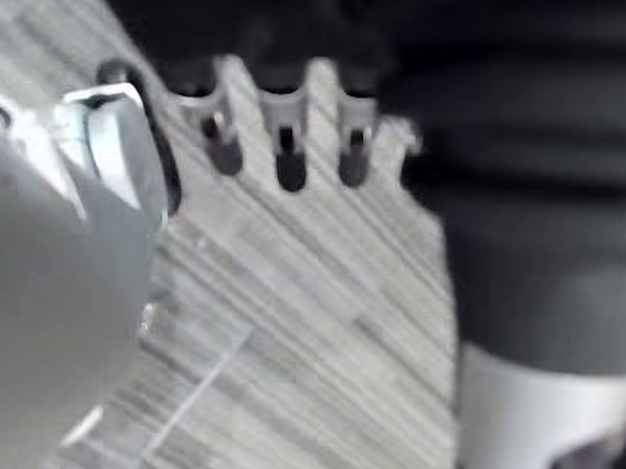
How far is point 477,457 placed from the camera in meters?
0.068

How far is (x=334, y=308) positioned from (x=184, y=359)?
0.766ft

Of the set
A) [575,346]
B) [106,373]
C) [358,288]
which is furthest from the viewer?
[358,288]

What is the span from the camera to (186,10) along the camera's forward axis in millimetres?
86

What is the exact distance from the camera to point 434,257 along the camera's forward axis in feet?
2.284

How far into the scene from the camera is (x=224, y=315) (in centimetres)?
57.7

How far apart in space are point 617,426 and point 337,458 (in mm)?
667

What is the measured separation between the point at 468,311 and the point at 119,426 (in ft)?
1.963

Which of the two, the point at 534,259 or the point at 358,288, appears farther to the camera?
the point at 358,288

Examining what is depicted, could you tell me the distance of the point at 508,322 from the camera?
0.057 meters

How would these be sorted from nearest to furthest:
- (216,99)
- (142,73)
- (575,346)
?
(575,346) < (216,99) < (142,73)

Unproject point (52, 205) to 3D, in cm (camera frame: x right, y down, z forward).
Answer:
(-9.5, -1.0, 15.3)

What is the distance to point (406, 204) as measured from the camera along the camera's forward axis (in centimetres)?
67.8

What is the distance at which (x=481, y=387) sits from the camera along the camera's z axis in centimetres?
6.4

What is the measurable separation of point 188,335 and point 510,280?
1.842 feet

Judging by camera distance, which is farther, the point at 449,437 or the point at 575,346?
the point at 449,437

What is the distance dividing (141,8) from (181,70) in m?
0.034

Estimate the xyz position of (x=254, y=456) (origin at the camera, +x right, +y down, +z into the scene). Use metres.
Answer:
(-0.089, 0.335, 0.587)

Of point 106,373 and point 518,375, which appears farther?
point 106,373

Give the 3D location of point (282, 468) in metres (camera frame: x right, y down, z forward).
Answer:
(-0.048, 0.363, 0.601)

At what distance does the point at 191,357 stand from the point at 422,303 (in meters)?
0.388

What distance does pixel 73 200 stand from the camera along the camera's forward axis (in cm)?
20.0

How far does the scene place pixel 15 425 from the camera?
116 millimetres
